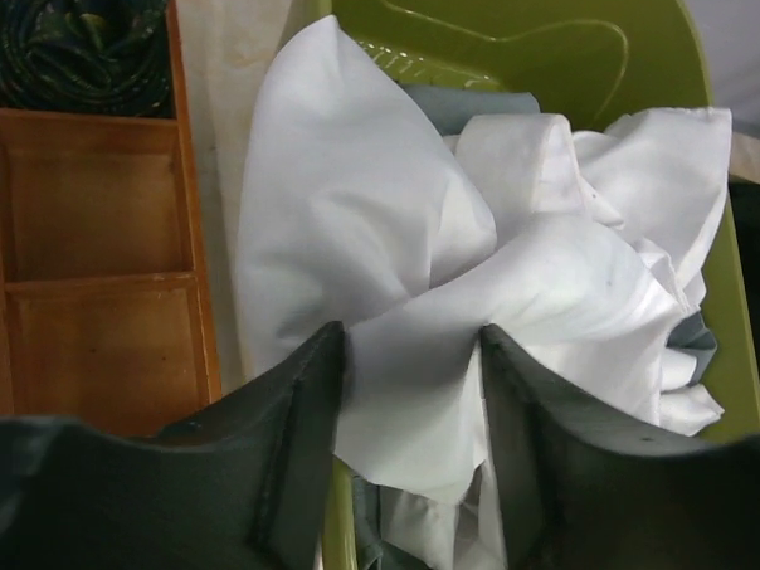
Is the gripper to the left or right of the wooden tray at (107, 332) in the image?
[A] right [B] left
A
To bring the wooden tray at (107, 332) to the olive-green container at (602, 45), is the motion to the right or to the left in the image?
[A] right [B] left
A
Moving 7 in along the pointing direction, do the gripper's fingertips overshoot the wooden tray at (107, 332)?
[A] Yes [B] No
A
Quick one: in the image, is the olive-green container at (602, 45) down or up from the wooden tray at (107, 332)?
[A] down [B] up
B
